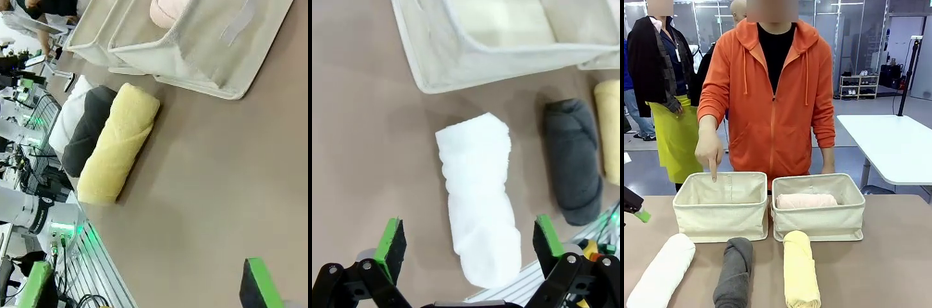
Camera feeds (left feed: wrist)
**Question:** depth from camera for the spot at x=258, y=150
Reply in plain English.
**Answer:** Along the camera's viewing axis, the spot at x=258, y=150 is 371 mm out.

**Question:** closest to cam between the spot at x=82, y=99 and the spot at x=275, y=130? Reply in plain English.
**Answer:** Between the spot at x=275, y=130 and the spot at x=82, y=99, the nearer to the camera turns out to be the spot at x=275, y=130.

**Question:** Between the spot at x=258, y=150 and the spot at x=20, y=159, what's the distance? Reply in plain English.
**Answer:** From the spot at x=258, y=150 to the spot at x=20, y=159 it is 2293 mm.

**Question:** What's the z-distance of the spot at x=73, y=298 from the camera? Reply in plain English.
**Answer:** The spot at x=73, y=298 lies at roughly 947 mm from the camera.

